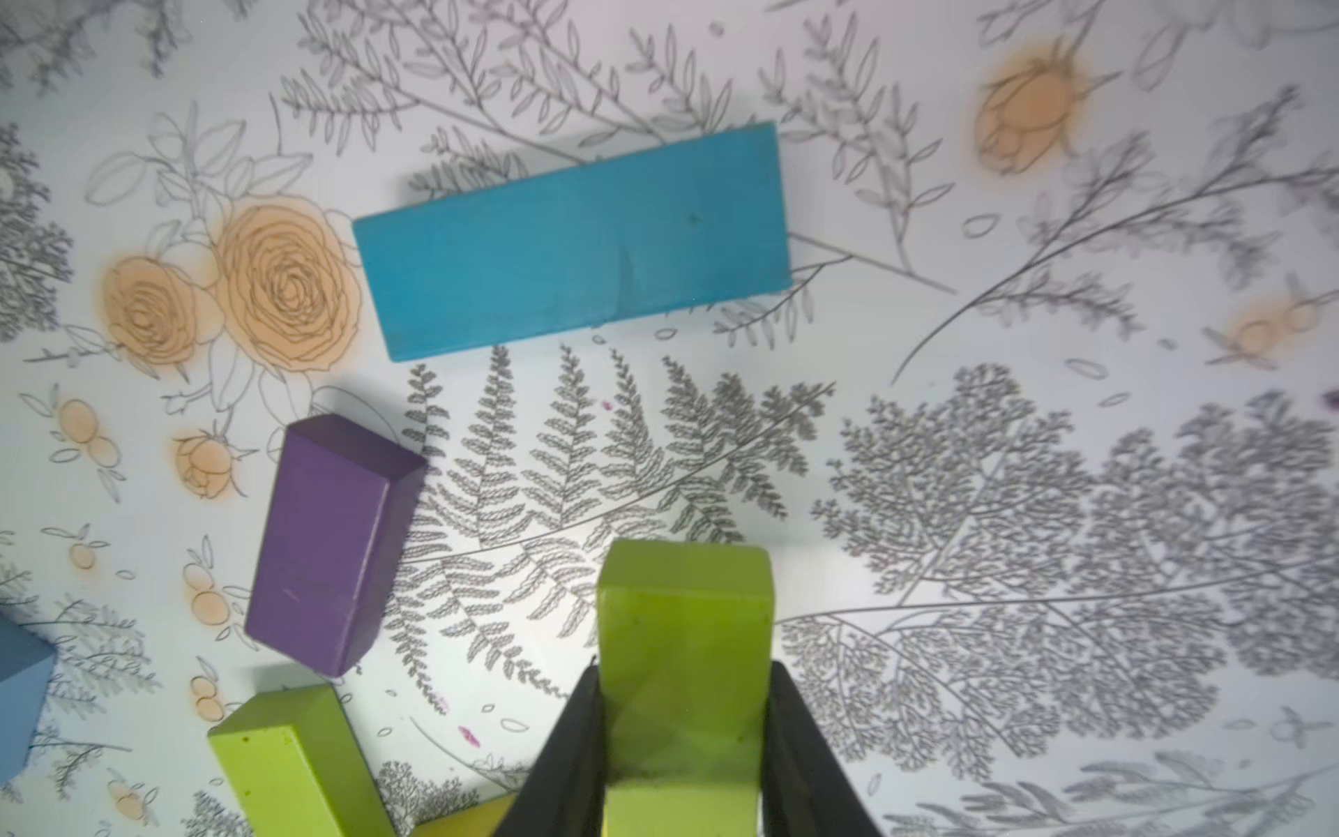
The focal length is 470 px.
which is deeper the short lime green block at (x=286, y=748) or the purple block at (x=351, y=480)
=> short lime green block
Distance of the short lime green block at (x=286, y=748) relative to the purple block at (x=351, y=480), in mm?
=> 85
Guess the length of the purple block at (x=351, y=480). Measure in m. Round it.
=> 0.06
